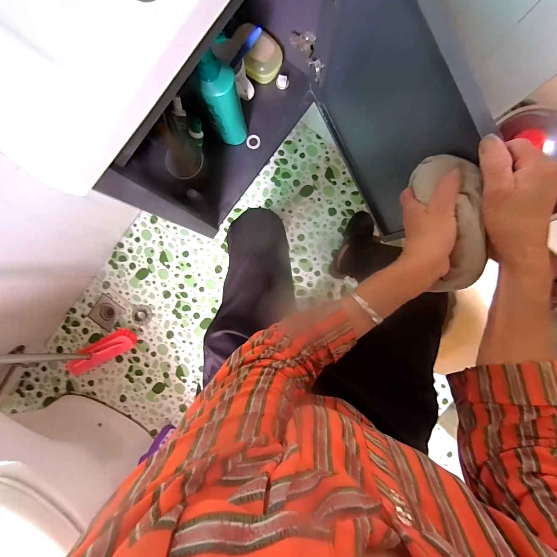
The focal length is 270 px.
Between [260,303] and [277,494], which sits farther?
[260,303]

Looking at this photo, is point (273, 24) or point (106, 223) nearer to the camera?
point (273, 24)

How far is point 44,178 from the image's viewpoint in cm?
23.3

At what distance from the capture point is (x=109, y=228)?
3.352ft

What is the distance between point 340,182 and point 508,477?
2.889 ft

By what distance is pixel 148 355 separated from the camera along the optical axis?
3.222 ft

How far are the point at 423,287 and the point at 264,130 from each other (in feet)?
1.827

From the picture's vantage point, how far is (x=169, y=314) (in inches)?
38.80

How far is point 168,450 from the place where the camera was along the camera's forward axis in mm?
192

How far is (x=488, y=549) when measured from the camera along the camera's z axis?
18.6cm

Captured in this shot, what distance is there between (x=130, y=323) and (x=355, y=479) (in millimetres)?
986

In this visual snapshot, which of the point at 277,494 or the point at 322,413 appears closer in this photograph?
the point at 277,494

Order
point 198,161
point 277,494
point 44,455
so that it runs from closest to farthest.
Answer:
1. point 277,494
2. point 198,161
3. point 44,455

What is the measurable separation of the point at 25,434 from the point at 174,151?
33.82 inches

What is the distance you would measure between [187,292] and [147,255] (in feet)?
0.682

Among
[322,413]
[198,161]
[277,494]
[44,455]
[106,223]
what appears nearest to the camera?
[277,494]

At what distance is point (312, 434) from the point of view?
0.800 feet

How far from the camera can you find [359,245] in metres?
0.826

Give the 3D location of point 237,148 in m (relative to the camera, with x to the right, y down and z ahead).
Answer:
(-0.100, -0.323, 0.664)

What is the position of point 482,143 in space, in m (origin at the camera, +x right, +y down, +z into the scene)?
(0.216, -0.143, 0.284)

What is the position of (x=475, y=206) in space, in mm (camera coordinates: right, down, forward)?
(219, -80, 299)

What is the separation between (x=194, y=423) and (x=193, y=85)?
1.817ft

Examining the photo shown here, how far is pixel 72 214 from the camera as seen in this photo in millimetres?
863
